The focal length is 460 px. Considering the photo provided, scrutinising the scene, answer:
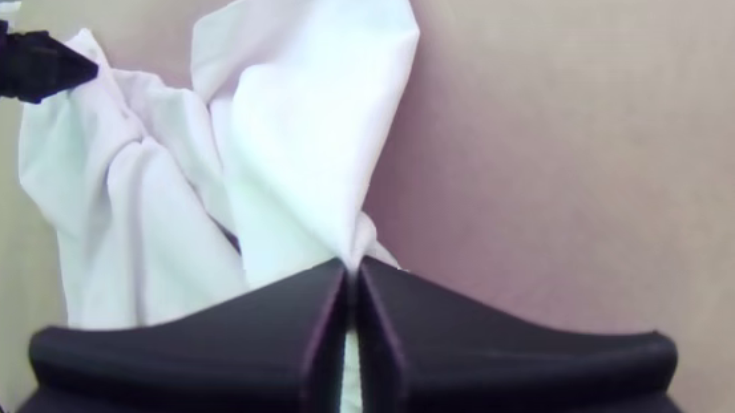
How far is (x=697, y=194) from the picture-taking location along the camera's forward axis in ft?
0.557

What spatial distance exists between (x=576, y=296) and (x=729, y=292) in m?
0.078

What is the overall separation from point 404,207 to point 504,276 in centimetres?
6.0

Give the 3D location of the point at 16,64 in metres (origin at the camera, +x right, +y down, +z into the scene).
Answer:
(-0.223, -0.082, 0.216)

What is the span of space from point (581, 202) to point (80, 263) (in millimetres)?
302

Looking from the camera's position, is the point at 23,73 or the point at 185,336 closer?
the point at 185,336

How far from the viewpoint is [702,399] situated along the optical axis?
0.160 metres

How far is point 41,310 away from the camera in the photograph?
0.373 metres

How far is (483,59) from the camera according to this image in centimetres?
21.5

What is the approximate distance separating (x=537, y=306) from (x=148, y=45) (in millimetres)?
335

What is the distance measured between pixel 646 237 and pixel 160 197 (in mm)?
243

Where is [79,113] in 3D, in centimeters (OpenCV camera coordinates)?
(-20.3, -6.0, 27.0)

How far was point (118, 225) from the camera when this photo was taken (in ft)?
0.766

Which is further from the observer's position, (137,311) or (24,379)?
(24,379)

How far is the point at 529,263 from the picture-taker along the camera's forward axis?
0.201 meters

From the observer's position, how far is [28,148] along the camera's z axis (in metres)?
0.318

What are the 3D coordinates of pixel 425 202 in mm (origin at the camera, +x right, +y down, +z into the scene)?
(29, -2, 224)

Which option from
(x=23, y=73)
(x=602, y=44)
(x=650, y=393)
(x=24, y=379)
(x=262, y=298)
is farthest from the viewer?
(x=24, y=379)

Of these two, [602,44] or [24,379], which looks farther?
[24,379]

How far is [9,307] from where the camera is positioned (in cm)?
41.1

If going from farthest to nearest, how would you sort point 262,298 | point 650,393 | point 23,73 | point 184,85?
point 184,85, point 23,73, point 262,298, point 650,393

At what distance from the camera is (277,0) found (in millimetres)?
236

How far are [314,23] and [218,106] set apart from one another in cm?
7.3
